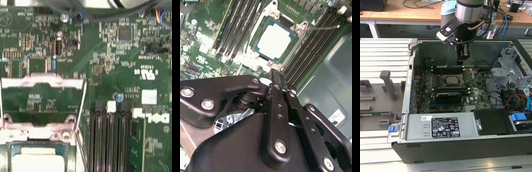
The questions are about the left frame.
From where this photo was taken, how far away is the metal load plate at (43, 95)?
256 mm

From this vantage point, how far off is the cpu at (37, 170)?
249 mm

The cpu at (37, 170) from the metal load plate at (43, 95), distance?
64 mm

